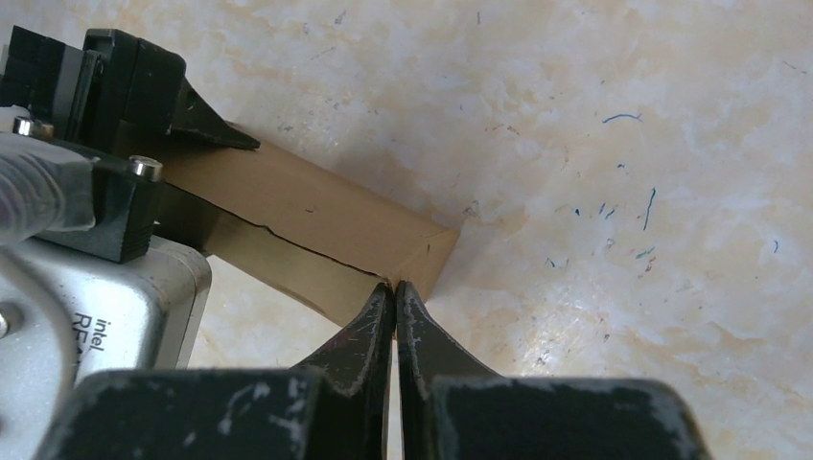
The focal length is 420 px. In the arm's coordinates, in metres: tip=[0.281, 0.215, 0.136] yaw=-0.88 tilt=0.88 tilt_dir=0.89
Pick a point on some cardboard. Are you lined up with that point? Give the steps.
Cardboard: pixel (264, 210)
Spot straight below the gripper: (440, 264)
Offset right in the picture ~ -0.059 m
Offset up in the picture ~ 0.029 m
Picture right, in the arm's axes = (cos(yaw), sin(yaw)) = (cos(-0.88), sin(-0.88)) = (0.637, -0.771)
Picture up, in the arm's axes = (-sin(yaw), cos(yaw)) = (0.771, 0.637)
Move = offset right * picture right + offset up * picture up = -0.059 * (0.637, -0.771) + 0.029 * (0.771, 0.637) = (-0.015, 0.064) m
Target = tip + move = (0.281, 0.215) + (-0.015, 0.064) = (0.266, 0.279) m
Distance to move = sqrt((-0.015)**2 + 0.064**2) = 0.066 m
Lined up (within 0.02 m)? 0.066 >= 0.02, so no
